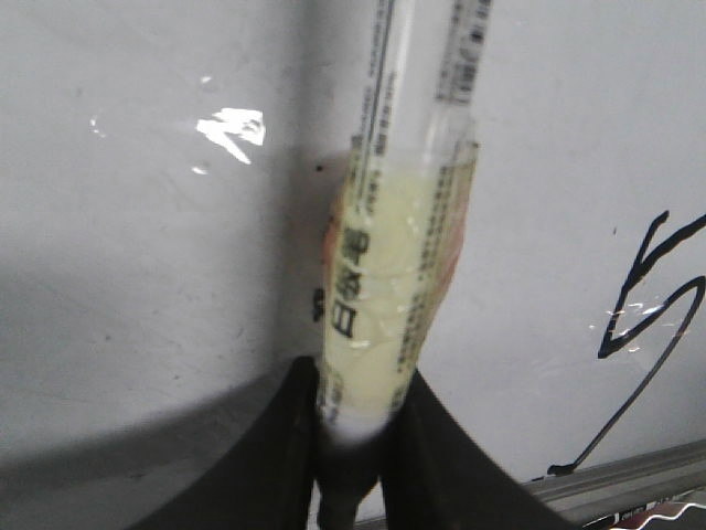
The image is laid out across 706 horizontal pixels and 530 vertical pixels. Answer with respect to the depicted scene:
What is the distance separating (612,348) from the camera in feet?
0.545

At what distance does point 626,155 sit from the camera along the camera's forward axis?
13.3 centimetres

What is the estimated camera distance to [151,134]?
88 mm

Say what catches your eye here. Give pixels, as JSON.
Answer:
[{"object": "clear-bodied marker pen", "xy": [393, 298]}]

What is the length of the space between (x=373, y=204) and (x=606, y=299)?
0.109 m

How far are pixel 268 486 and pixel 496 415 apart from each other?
0.101 metres

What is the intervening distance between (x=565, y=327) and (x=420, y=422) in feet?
0.269

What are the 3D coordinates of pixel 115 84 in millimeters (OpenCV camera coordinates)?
(-36, -24, 83)

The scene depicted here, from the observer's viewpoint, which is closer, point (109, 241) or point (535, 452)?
point (109, 241)

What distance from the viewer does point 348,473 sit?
9.6cm

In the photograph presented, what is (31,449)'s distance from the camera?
10.0cm

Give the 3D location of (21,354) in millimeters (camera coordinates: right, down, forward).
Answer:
(-56, 19, 93)

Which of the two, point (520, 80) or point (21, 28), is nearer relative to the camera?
point (21, 28)

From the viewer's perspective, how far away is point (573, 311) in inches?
5.94

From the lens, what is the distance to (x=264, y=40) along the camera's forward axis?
89 millimetres

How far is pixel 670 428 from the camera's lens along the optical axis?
0.200 metres

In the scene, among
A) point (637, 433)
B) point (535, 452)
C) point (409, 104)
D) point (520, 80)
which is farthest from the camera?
point (637, 433)

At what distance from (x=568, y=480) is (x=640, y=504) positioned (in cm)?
3.9
